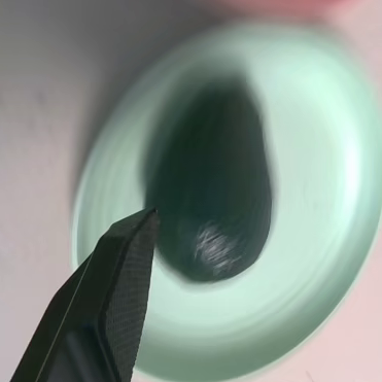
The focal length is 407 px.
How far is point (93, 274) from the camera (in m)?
0.09
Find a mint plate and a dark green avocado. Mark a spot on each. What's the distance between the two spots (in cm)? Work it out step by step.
Mint plate: at (328, 137), depth ≈ 24.4 cm
Dark green avocado: at (209, 186), depth ≈ 19.4 cm
Gap in the image plane ≈ 7.5 cm
Depth gap = 24.4 − 19.4 = 5.0 cm
Distance = √(gap in the image plane² + depth gap²) = √(7.5² + 5.0²) = 9.0 cm
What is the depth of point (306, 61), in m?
0.21
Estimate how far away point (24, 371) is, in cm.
7.0
